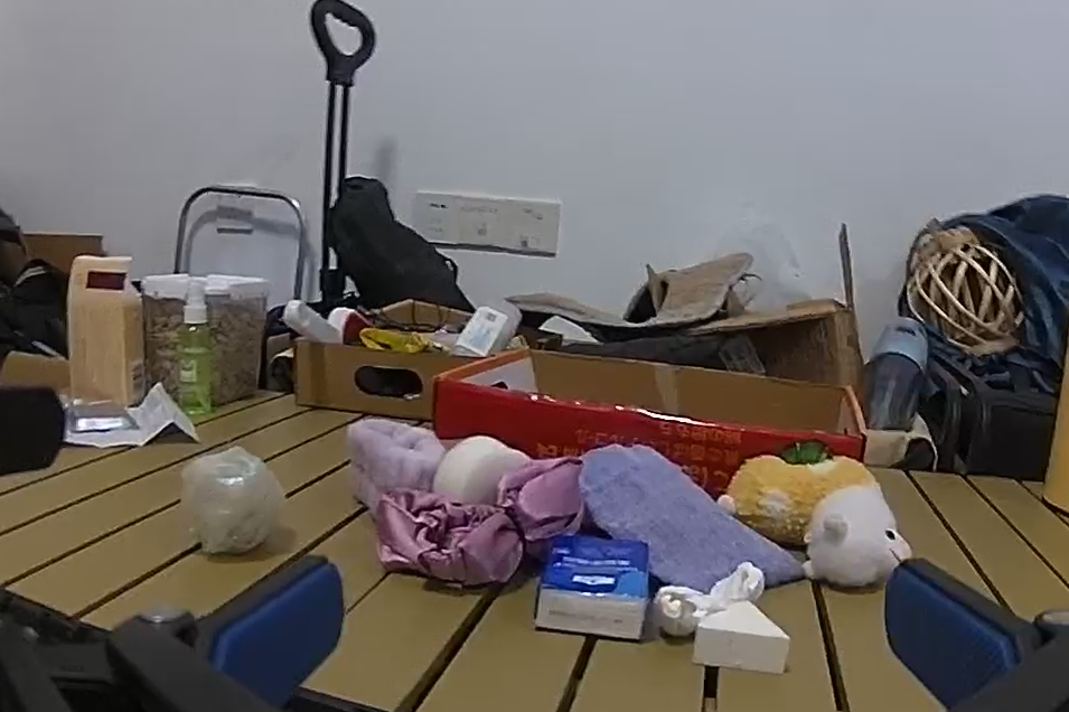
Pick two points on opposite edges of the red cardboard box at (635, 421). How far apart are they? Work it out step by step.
Real span ≈ 32.0 cm
Endpoints: (435, 397), (863, 450)
Apparent span = √((863 − 435)² + (450 − 397)²) = 431 px
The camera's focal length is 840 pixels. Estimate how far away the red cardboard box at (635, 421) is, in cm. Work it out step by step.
Distance = focal length × real span / apparent span = 840 × 32.0 / 431 = 62.4 cm
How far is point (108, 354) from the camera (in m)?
0.705
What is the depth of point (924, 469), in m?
0.806
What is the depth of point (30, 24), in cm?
144.1
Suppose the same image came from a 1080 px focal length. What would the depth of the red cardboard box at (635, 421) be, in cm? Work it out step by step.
Distance = focal length × real span / apparent span = 1080 × 32.0 / 431 = 80.2 cm
